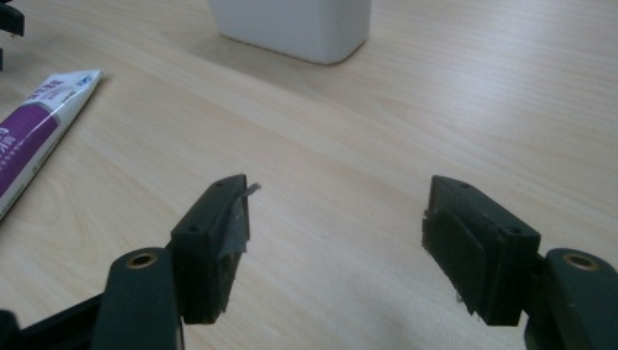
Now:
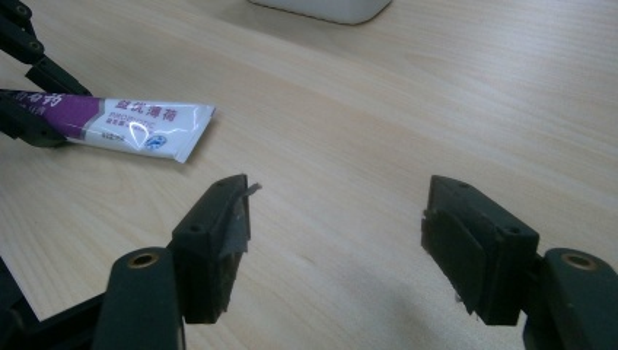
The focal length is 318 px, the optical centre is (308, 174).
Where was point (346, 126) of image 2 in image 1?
[318, 176]
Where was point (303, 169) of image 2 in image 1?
[274, 224]
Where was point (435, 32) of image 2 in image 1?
[406, 75]
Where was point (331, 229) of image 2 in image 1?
[301, 292]
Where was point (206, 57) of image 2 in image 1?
[178, 96]
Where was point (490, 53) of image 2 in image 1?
[459, 98]
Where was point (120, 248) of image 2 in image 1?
hidden
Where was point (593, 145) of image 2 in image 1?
[557, 199]
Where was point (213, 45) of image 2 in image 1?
[186, 84]
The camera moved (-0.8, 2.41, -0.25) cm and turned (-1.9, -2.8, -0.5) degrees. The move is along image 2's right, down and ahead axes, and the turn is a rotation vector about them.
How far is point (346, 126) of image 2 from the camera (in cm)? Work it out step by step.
Same point in image 1: (318, 176)
Lens distortion: small
Without the rotation = (318, 176) rotated by (1.9, 2.8, 0.5) degrees = (334, 166)
Parallax in y = 166 − 126 = 40 px
Pixels from centre = 166 − 174 = -8 px
Depth = (focal length × move down − pixels from centre × move ahead) / parallax = (318 × 2.41 − (-8) × (-0.25)) / 40 = (766.38 − 2) / 40 = 764.38 / 40 = 19.1 cm
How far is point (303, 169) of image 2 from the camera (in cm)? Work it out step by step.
Same point in image 1: (274, 224)
Lens distortion: small
Without the rotation = (274, 224) rotated by (1.9, 2.8, 0.5) degrees = (289, 213)
Parallax in y = 213 − 169 = 44 px
Pixels from centre = 213 − 174 = 39 px
Depth = (focal length × move down − pixels from centre × move ahead) / parallax = (318 × 2.41 − 39 × (-0.25)) / 44 = (766.38 − (-9.75)) / 44 = 776.13 / 44 = 17.6 cm
